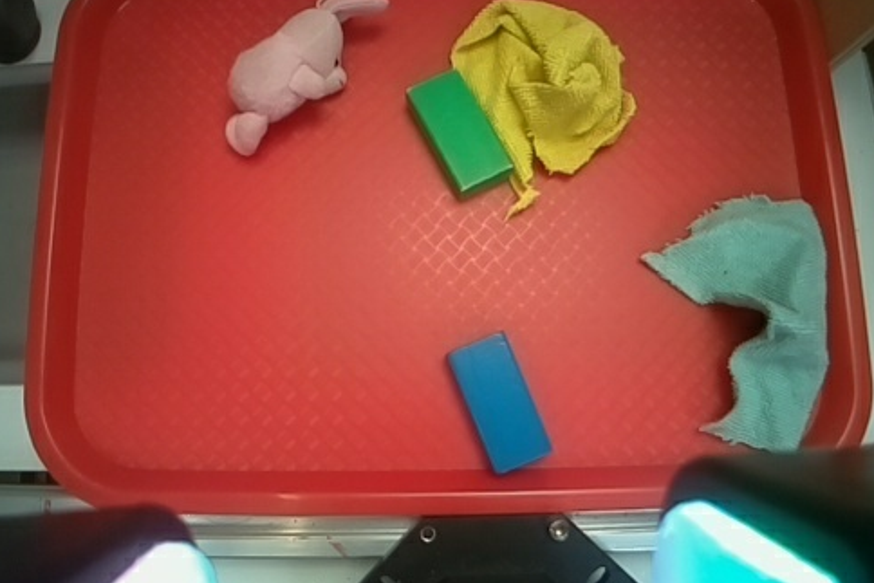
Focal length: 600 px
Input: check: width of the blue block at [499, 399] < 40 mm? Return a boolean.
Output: true
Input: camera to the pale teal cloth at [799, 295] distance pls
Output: 272 mm
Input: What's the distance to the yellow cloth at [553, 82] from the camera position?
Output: 263 mm
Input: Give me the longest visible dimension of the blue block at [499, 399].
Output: 61 mm
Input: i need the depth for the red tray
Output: 284 mm
